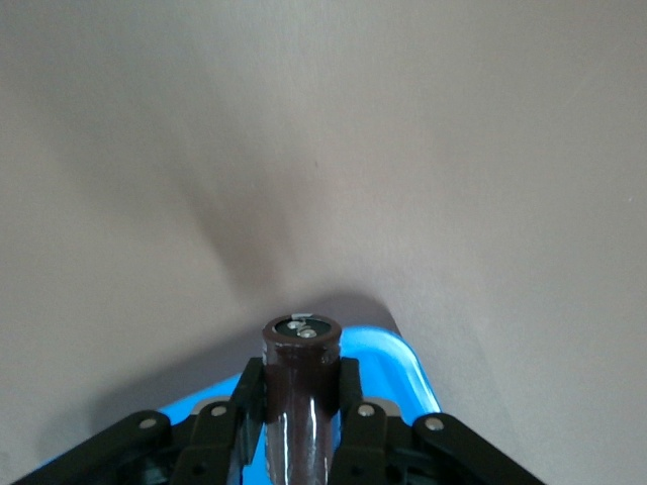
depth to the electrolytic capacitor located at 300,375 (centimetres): 13.6
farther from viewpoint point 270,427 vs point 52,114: point 52,114
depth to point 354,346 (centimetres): 22.0
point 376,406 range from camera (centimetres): 12.1
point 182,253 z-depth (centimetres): 24.1
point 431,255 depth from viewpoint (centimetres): 24.6
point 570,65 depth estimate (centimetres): 22.3
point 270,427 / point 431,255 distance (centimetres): 14.7
